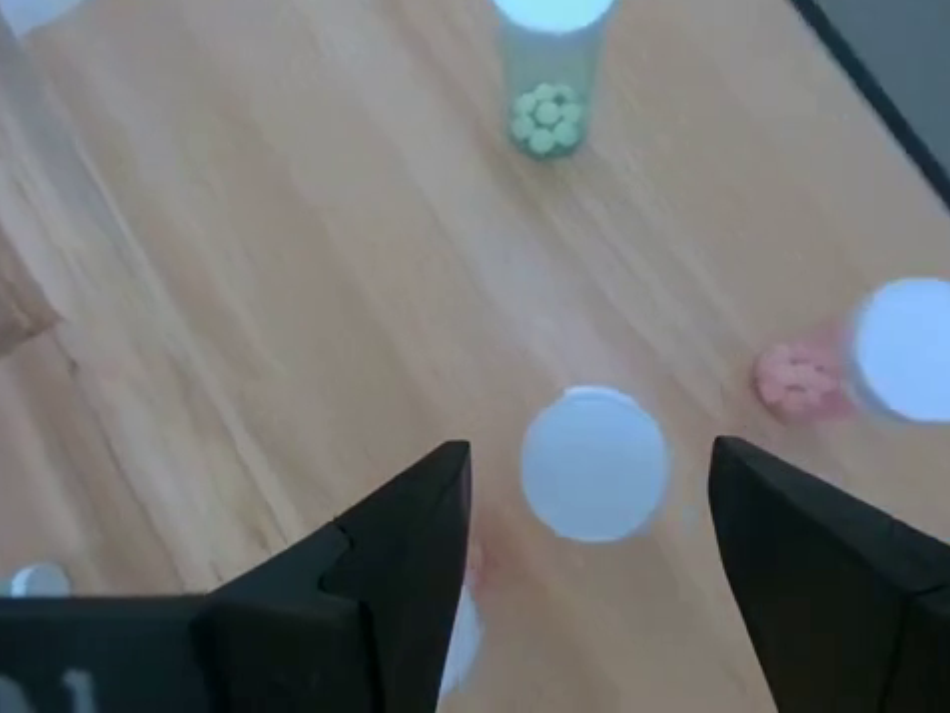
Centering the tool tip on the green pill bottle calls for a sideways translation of 0.5 centimeters left.
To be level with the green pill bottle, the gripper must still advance 6.2 centimeters.
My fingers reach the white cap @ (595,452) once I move 0.1 centimeters right, 0.1 centimeters up and 0.3 centimeters forward.
